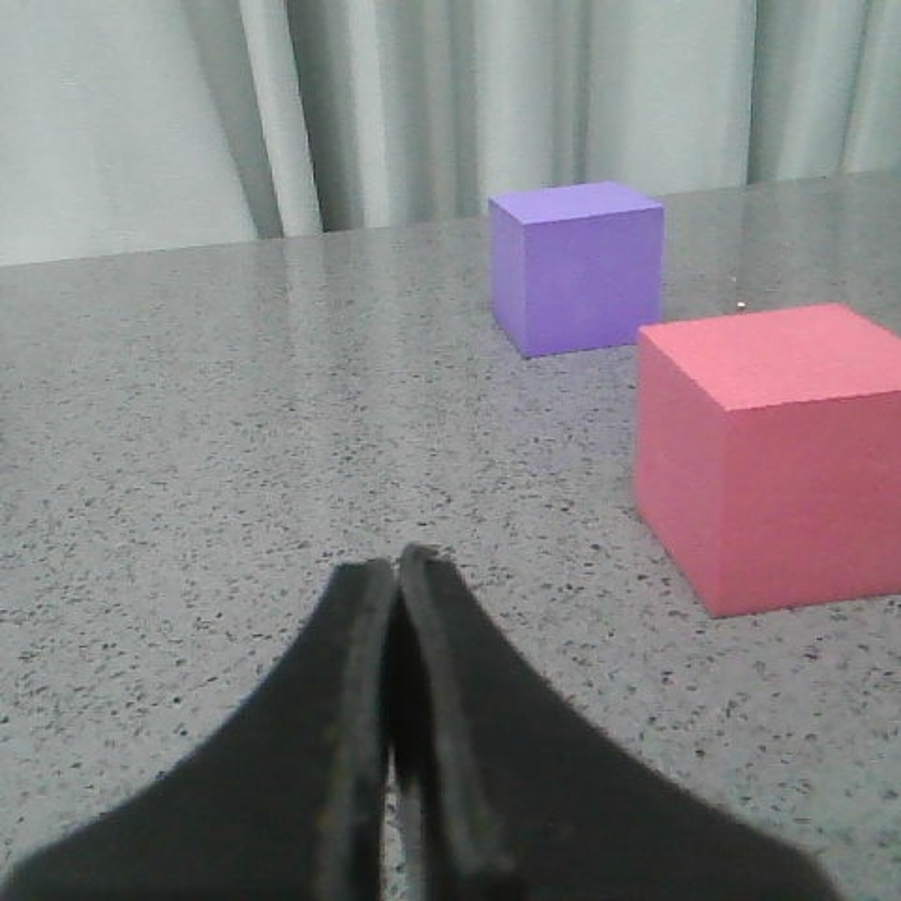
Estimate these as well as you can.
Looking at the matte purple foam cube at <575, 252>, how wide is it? The matte purple foam cube at <575, 252>: about 7.8 cm.
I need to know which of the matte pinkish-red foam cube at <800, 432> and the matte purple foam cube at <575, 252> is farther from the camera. The matte purple foam cube sits farther back.
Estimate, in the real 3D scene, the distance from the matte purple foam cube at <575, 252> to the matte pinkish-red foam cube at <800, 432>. I'd say 18.4 cm.
